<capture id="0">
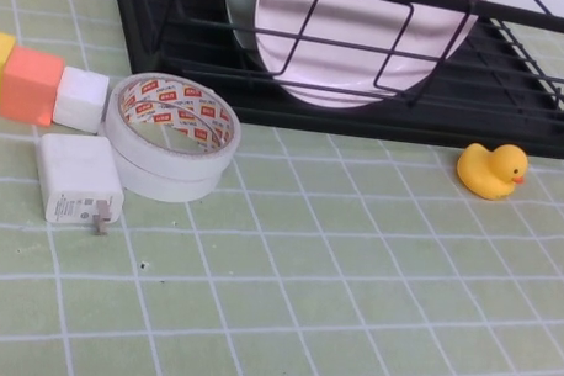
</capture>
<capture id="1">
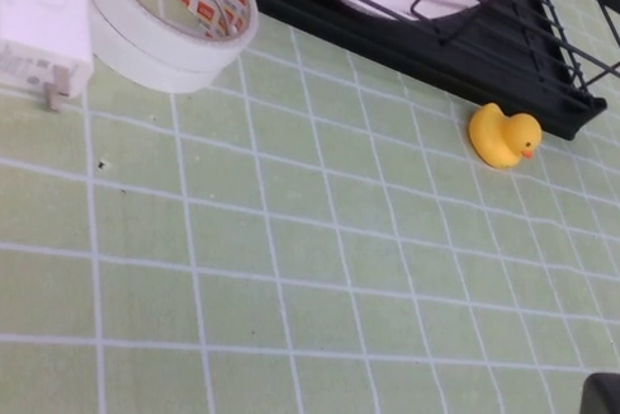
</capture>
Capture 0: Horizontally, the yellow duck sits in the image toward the right.
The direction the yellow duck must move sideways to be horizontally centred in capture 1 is left.
